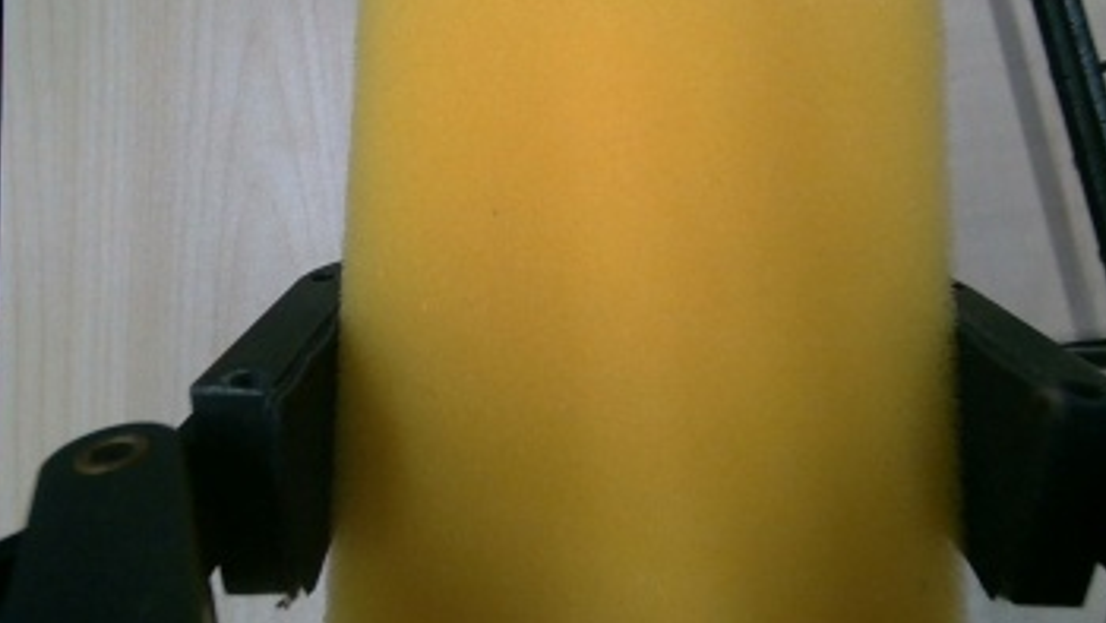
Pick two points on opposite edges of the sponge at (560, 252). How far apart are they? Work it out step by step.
Physical size ≈ 6.5 cm
Endpoints: (346, 252), (946, 252)
Size in pixels = 946 − 346 = 600 px
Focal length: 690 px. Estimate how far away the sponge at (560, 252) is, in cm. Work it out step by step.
Distance from the camera = focal length × physical size ÷ size in pixels = 690 × 6.5 ÷ 600 = 7.5 cm
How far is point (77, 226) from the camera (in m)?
0.173
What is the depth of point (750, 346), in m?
0.070
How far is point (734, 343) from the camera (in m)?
0.071
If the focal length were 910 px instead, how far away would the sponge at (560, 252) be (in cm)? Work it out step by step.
Distance from the camera = focal length × physical size ÷ size in pixels = 910 × 6.5 ÷ 600 = 9.9 cm
